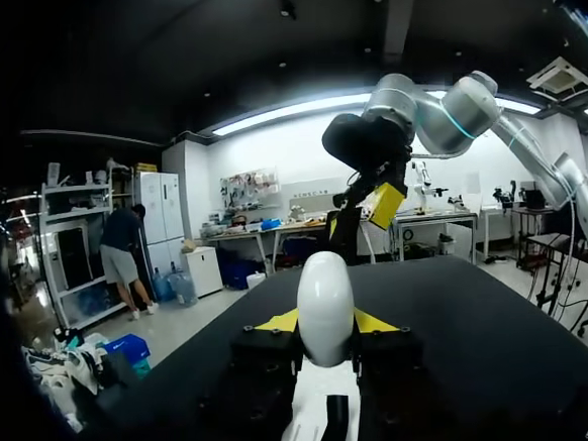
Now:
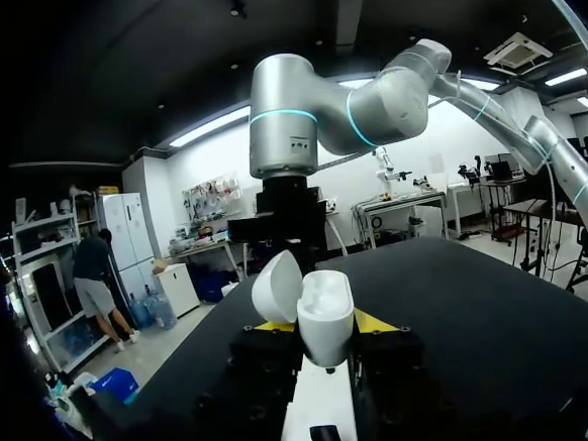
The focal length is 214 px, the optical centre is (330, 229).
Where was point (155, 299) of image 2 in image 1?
[179, 276]
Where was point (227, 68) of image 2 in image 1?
[275, 65]
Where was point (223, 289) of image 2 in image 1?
[249, 277]
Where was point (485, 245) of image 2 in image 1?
[508, 272]
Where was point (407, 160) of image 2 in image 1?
[445, 177]
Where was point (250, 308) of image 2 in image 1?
[280, 297]
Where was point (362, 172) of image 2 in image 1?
hidden
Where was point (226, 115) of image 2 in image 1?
[273, 111]
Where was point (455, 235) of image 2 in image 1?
[481, 258]
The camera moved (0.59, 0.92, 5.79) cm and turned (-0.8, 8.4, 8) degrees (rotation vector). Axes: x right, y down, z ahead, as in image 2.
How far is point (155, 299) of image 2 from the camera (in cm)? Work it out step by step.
Same point in image 1: (179, 276)
Lens distortion: too large to triangulate
Depth ≈ 178.2 cm
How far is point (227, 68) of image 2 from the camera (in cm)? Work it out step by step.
Same point in image 1: (275, 65)
Lens distortion: too large to triangulate
Depth ≈ 214.0 cm
